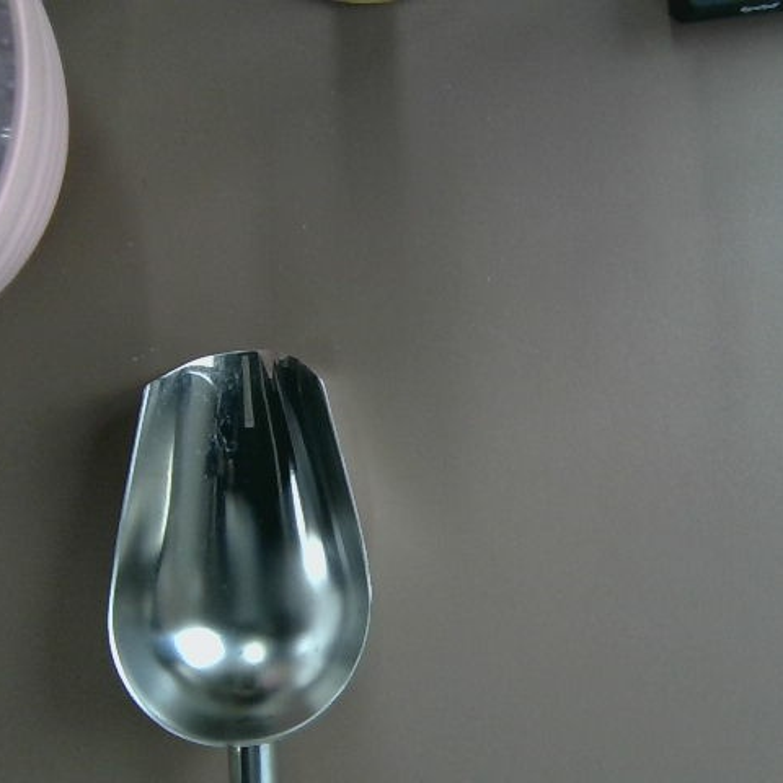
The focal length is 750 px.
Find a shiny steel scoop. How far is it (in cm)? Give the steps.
Location: (242, 588)
Edges: (222, 744), (269, 354)
Size in the image = sqrt((269 - 222)^2 + (744 - 354)^2) = 393 px
Real size ≈ 15.0 cm
Depth = focal length * real size / size in the image = 750 * 15.0 / 393 = 28.6 cm
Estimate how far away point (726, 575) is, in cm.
33.1
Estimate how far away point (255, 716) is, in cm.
28.8
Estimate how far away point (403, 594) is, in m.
0.324
